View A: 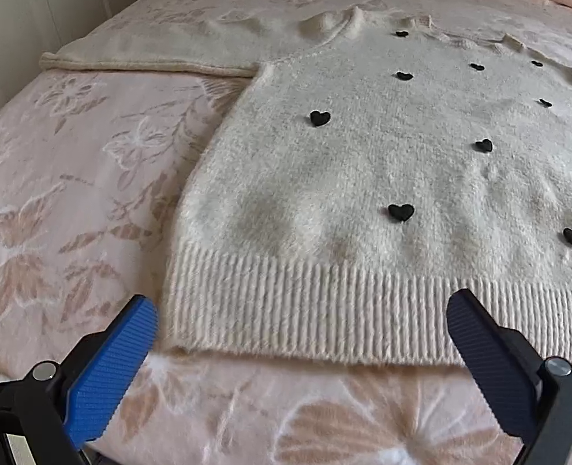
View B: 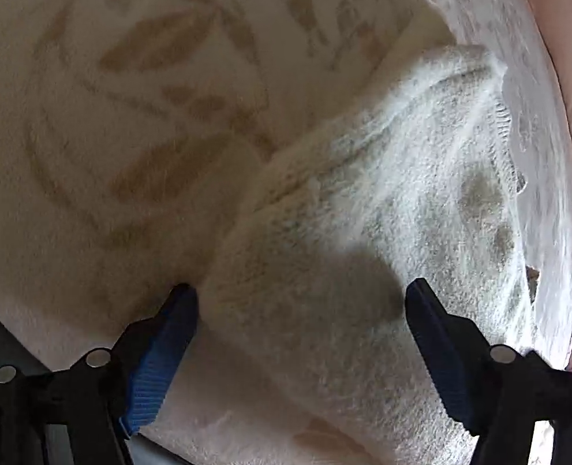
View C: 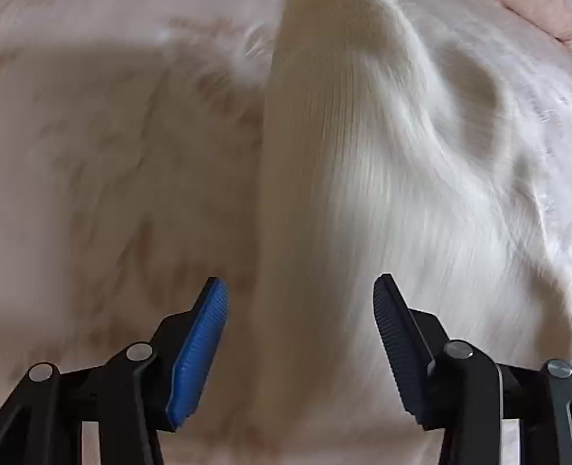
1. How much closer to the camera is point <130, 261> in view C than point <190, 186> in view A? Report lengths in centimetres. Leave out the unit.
10.0
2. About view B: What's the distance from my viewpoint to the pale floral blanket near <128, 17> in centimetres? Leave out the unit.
8.3
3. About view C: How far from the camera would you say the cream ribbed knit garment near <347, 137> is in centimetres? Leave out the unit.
14.0
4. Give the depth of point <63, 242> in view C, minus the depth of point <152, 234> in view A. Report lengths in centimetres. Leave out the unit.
-9.7
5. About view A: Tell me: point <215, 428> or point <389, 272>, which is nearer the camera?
point <215, 428>
